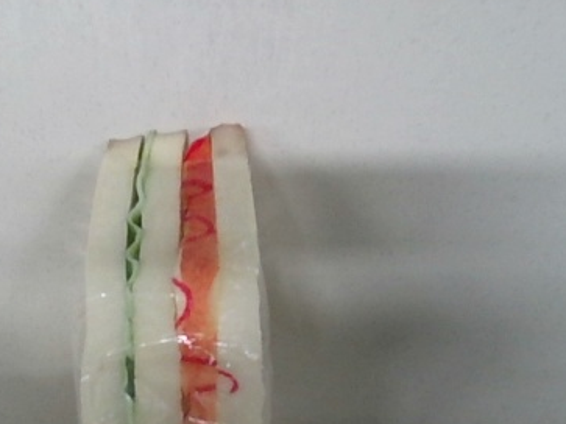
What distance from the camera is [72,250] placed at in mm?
209

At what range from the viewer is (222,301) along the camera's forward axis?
0.494 ft

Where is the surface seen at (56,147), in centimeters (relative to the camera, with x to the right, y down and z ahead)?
(-7.7, -2.2, 20.1)

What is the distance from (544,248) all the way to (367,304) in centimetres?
6.5

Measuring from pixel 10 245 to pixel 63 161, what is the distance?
0.037 meters

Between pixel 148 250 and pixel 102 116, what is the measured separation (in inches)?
2.46

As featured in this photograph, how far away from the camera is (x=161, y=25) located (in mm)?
196

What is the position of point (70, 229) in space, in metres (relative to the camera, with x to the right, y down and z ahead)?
(-0.075, 0.006, 0.207)

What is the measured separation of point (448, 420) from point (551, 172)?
10.0cm

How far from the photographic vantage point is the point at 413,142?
0.212m

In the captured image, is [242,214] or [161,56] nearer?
[242,214]

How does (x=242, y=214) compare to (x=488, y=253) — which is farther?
(x=488, y=253)

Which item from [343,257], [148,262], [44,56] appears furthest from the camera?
[343,257]

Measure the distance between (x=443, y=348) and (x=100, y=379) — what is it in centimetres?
13.9

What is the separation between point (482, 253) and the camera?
22.3 cm

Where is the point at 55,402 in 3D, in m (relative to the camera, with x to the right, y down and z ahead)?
(-0.088, 0.074, 0.221)

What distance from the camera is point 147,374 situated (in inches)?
5.40

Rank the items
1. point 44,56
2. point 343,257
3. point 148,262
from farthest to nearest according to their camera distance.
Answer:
point 343,257
point 44,56
point 148,262

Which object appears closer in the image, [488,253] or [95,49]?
[95,49]

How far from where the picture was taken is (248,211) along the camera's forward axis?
17.4 centimetres

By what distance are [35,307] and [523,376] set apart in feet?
0.610

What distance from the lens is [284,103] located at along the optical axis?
0.205 metres

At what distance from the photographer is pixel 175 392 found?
137 mm
